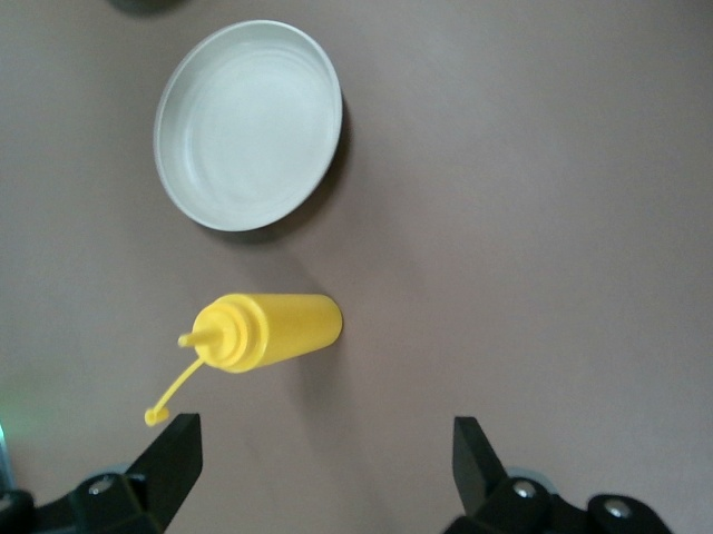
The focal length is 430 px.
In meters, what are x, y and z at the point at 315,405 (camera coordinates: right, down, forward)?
(-0.039, 0.123, 0.387)

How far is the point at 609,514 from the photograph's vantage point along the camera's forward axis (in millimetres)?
93

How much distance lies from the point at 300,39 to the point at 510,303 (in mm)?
315

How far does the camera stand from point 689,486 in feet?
0.983

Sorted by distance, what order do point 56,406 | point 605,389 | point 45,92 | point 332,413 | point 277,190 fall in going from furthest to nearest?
point 45,92 → point 56,406 → point 277,190 → point 332,413 → point 605,389

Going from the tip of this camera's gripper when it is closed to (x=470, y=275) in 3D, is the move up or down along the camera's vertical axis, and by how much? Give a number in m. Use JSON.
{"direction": "up", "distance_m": 0.054}

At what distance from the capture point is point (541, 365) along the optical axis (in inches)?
13.20

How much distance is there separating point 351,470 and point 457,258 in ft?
0.667

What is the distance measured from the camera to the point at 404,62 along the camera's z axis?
0.392 meters

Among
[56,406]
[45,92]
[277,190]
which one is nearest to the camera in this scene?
[277,190]

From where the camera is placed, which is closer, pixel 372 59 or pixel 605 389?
pixel 605 389

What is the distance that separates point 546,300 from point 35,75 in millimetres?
655

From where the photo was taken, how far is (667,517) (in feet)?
0.990

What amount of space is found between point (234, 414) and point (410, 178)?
27.7 cm

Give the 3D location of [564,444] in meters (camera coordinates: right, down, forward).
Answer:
(0.156, 0.134, 0.325)

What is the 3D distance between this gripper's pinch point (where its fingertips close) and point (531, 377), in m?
0.228

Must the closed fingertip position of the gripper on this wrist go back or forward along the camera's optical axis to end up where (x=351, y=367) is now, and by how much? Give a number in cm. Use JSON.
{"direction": "forward", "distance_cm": 21.7}

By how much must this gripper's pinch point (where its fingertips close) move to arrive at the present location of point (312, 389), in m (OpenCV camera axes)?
(-0.032, 0.050, 0.226)

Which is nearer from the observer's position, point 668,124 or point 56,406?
point 668,124

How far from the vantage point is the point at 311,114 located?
411 mm

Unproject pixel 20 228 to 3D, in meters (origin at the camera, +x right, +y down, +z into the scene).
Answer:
(-0.418, -0.050, 0.526)

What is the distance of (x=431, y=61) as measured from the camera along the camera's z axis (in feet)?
1.262

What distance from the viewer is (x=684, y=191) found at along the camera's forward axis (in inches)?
12.44

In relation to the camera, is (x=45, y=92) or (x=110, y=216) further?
(x=45, y=92)

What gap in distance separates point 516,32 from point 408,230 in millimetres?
192

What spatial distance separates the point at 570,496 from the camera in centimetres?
32.1

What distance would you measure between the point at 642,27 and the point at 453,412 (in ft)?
1.112
